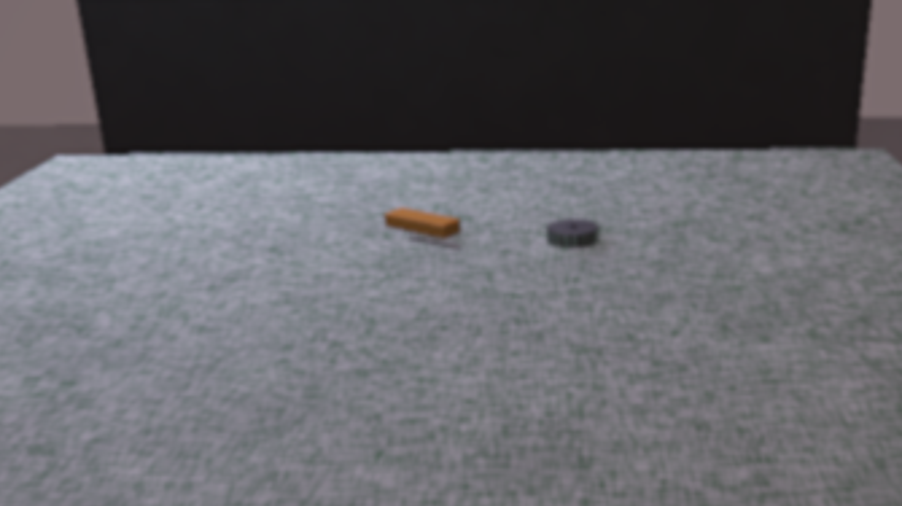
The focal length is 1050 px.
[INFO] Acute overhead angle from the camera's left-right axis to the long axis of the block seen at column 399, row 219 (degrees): 38
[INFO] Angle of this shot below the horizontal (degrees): 19
